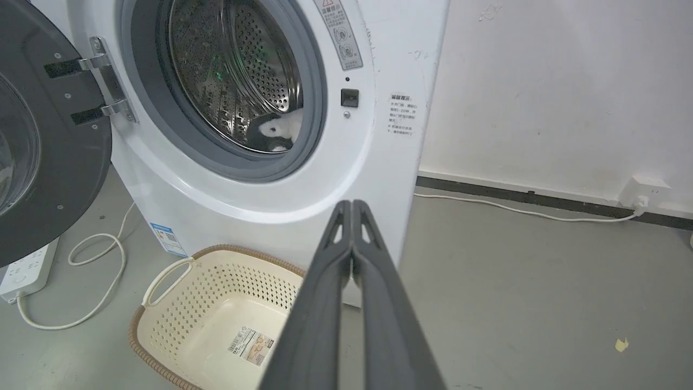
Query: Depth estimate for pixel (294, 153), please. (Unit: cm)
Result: Approximately 40.4 cm.
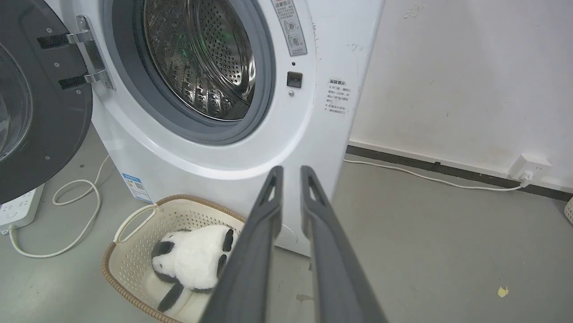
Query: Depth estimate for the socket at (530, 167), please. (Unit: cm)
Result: Approximately 73.2 cm.
